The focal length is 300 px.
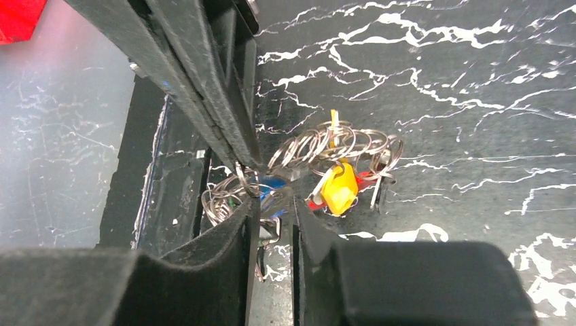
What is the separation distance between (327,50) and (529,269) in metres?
0.306

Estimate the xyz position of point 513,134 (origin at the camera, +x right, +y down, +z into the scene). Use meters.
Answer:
(0.177, -0.025, 0.230)

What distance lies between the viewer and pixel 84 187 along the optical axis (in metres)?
0.348

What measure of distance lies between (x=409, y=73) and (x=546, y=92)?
4.16 inches

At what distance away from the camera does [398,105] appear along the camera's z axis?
26.6 cm

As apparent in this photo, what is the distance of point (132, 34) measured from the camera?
4.34 inches

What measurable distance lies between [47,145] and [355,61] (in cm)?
41.4

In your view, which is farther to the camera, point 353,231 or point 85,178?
point 85,178

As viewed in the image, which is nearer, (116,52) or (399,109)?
(399,109)

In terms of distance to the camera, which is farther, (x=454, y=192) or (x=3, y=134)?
(x=3, y=134)

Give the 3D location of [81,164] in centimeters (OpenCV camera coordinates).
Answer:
(-25.8, -0.2, 36.3)

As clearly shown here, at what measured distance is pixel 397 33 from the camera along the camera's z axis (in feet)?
0.951

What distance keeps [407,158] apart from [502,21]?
155 millimetres

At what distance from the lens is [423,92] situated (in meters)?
0.262

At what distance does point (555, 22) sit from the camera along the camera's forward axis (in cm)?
24.8

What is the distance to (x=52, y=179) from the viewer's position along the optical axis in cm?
37.0

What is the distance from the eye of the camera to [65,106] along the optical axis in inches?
16.14

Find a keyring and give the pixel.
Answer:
(326, 146)
